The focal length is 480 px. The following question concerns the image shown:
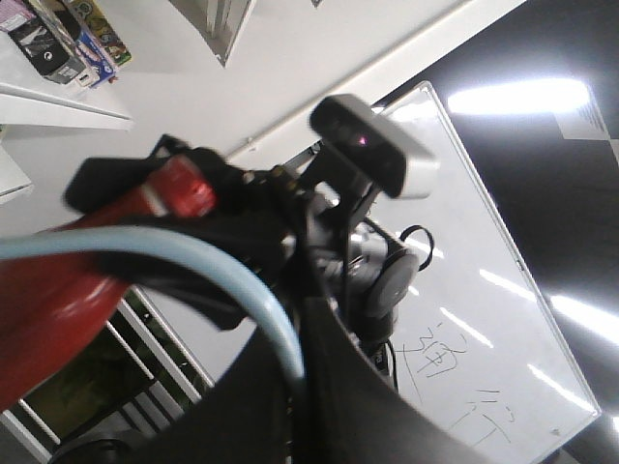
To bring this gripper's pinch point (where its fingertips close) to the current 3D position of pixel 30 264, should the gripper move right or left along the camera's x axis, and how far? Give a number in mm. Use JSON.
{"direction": "left", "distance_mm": 86}

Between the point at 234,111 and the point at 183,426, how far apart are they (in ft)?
4.54

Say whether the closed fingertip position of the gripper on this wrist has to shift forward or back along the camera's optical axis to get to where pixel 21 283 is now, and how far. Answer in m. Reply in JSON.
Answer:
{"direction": "forward", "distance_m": 0.033}

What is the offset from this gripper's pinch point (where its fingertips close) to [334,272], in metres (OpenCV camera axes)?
(0.022, 0.007, 0.184)

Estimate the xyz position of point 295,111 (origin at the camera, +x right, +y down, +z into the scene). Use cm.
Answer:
(-1.3, -30.5, 142.9)

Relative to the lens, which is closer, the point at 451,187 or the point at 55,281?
the point at 55,281

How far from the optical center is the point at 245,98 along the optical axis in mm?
1396

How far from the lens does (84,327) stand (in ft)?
0.55

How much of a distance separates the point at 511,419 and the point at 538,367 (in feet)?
0.52

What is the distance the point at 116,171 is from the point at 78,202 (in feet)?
0.07

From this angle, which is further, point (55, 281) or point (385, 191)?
point (385, 191)

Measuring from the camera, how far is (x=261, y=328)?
0.10m

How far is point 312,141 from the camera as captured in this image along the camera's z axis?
1.44 meters

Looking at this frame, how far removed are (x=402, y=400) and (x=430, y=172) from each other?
0.622 ft

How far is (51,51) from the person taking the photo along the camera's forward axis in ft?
1.80

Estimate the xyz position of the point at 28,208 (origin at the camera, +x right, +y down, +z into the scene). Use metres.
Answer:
(-0.754, -0.015, 1.337)

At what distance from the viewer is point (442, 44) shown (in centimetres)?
147.3

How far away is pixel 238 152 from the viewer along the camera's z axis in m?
1.41

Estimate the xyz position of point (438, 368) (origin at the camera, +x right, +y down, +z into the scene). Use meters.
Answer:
(0.366, 0.411, 1.272)

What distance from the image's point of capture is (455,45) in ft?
4.88

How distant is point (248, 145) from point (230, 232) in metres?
1.21

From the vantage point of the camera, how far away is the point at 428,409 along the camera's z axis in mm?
1282

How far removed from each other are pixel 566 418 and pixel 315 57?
4.129 feet

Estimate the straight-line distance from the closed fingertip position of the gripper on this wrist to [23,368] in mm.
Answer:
103

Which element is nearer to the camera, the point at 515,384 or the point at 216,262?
the point at 216,262

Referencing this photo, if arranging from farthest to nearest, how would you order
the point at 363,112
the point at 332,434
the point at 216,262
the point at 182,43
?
the point at 182,43 > the point at 363,112 > the point at 216,262 > the point at 332,434

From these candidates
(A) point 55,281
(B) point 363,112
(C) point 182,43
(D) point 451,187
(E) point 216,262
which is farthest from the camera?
(C) point 182,43
